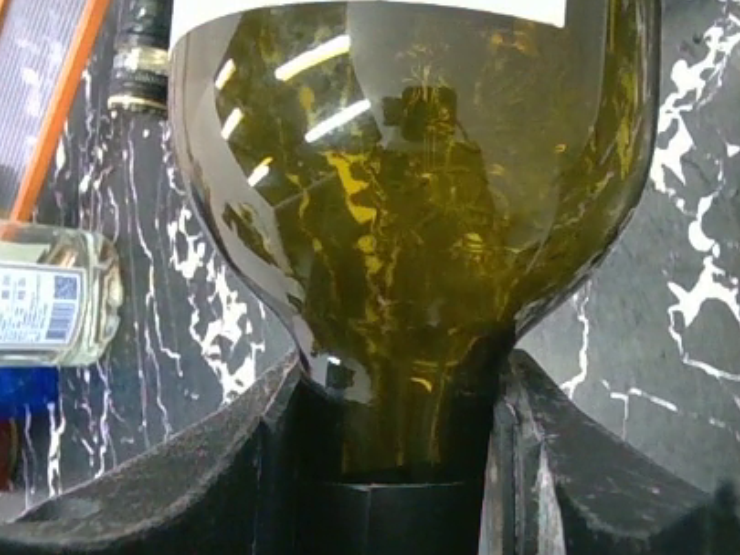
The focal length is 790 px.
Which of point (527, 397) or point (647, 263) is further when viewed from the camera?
point (647, 263)

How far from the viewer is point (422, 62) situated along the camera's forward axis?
94 mm

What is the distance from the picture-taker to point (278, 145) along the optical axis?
0.10 m

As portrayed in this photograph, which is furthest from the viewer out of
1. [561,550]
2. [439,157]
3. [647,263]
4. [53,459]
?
[53,459]

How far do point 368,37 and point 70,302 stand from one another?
42.5cm

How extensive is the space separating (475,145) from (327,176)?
0.061 ft

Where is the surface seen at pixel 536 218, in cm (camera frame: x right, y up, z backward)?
(2.2, 0.8, -10.0)

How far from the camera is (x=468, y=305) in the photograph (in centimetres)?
10.4

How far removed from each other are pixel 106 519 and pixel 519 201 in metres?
0.06

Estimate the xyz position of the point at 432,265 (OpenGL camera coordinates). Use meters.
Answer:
(0.008, 0.002, -0.101)

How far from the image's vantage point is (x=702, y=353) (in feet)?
0.78

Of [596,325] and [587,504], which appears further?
[596,325]

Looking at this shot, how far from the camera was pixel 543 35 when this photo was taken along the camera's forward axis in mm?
95

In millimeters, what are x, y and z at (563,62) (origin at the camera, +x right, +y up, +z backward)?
(24, 27, -97)

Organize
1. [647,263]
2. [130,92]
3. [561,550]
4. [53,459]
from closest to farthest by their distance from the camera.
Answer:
[561,550]
[647,263]
[130,92]
[53,459]

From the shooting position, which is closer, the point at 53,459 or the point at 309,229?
the point at 309,229

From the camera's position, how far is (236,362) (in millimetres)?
416

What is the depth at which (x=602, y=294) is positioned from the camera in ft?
0.87

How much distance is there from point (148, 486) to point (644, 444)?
0.20 metres

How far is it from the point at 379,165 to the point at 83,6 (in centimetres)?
54.7

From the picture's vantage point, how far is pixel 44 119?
0.56 meters

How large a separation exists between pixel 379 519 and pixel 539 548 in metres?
0.04

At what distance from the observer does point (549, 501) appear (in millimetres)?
74
